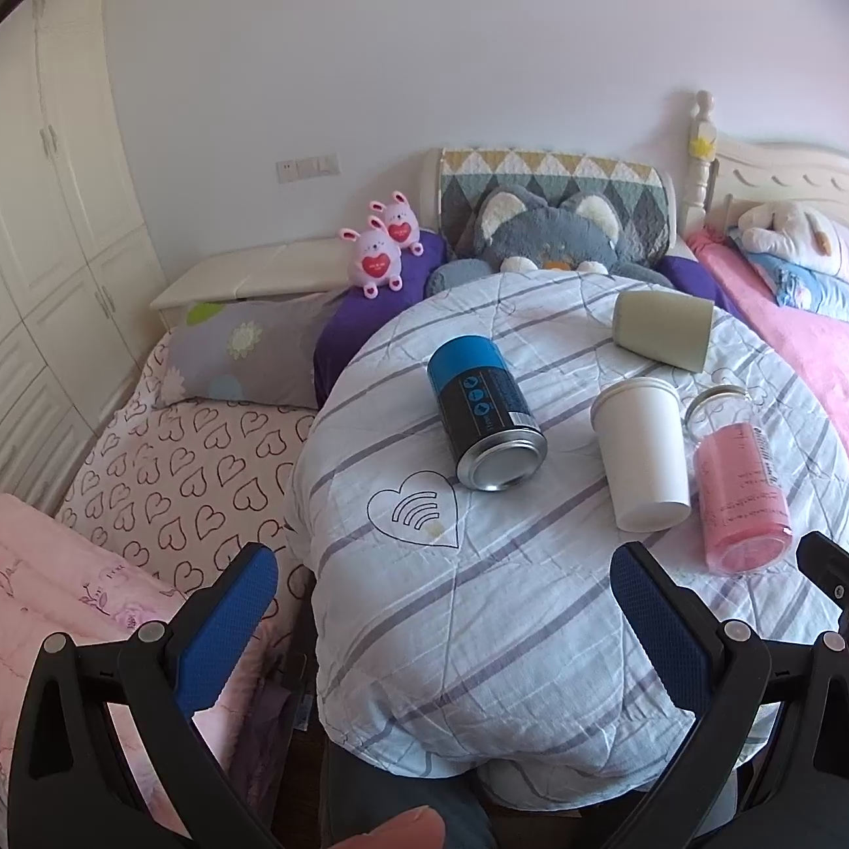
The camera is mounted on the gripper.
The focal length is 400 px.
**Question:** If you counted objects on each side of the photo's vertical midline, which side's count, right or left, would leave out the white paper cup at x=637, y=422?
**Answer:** left

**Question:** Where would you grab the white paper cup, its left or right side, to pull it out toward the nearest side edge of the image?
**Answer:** right

